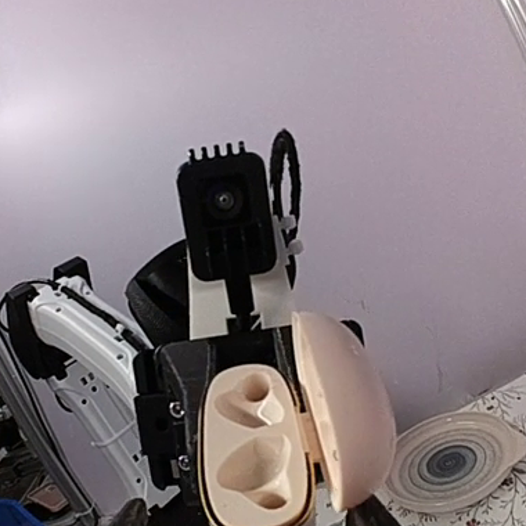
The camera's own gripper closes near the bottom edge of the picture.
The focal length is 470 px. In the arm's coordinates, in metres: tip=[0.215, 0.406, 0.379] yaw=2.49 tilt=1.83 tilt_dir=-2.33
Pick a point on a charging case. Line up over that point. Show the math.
Charging case: at (265, 436)
Spot straight below the gripper: (250, 518)
Gap right in the image ≈ 0.010 m
Gap up in the image ≈ 0.003 m
Image right, in the arm's axes = (cos(yaw), sin(yaw)) = (cos(2.49), sin(2.49)) = (-0.795, 0.606)
Image up, in the arm's axes = (-sin(yaw), cos(yaw)) = (-0.606, -0.795)
Move = gap right · image right + gap up · image up = 0.010 · (-0.795, 0.606) + 0.003 · (-0.606, -0.795) = (-0.010, 0.004) m
Goal = tip + move = (0.215, 0.406) + (-0.010, 0.004) = (0.205, 0.410) m
Distance to move = √((-0.010)² + 0.004²) = 0.011 m
Lined up before moving (within 0.02 m)? 0.011 < 0.02, so yes
